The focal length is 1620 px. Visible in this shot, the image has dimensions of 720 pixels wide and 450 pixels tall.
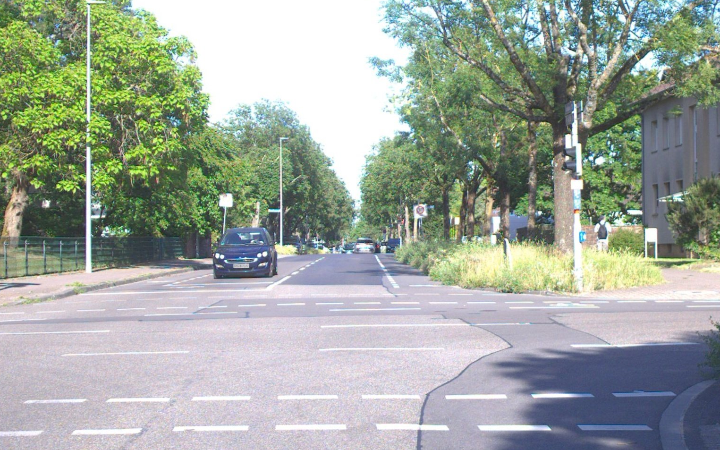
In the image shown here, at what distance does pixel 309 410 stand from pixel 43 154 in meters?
45.9

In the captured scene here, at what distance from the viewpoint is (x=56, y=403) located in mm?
13354

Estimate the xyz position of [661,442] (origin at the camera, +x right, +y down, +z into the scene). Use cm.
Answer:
(204, 146, 1088)

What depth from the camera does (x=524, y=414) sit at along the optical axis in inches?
483

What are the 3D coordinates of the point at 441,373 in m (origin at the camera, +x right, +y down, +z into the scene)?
(0.78, 1.42, 15.48)

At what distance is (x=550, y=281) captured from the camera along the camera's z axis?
33227 mm

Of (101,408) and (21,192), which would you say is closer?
(101,408)

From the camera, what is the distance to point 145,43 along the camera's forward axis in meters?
53.1

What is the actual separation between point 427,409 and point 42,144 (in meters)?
45.2

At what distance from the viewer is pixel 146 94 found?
53.3 meters

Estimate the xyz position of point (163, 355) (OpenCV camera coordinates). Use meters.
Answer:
(-2.21, 1.46, 18.20)

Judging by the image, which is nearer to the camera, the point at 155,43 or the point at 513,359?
the point at 513,359

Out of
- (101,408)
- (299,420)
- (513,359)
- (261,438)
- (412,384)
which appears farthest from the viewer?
(513,359)

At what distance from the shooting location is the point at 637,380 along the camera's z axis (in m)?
14.6

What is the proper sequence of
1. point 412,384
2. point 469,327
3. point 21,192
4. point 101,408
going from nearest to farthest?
1. point 101,408
2. point 412,384
3. point 469,327
4. point 21,192

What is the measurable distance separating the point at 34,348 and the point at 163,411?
7.40 meters

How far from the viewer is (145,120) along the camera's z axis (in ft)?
180

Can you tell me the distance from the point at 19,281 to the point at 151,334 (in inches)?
691

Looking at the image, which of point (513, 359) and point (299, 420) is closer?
point (299, 420)

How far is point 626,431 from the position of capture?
11389 millimetres

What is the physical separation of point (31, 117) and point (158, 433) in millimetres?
40226

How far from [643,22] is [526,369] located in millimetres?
20496

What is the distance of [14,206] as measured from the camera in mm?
69239
